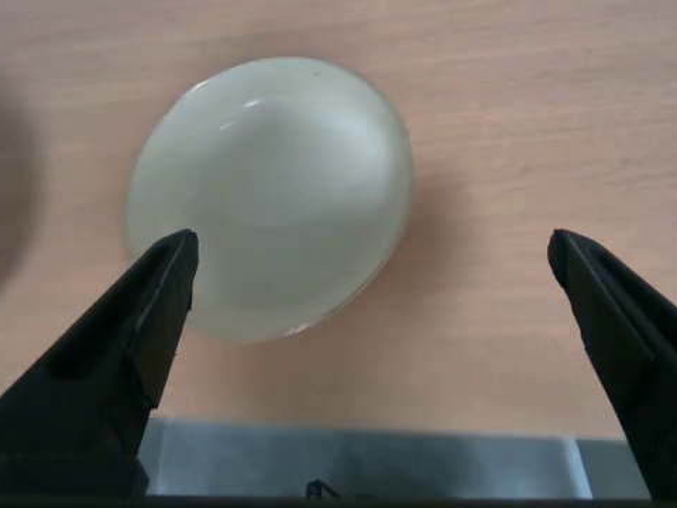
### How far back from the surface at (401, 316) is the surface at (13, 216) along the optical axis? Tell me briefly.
by 8.2 cm

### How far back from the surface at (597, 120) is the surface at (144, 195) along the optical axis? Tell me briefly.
by 4.7 cm

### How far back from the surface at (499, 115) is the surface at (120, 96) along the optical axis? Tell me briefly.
by 7.4 cm

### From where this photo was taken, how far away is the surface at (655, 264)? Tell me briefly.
I'd say 19.5 cm.

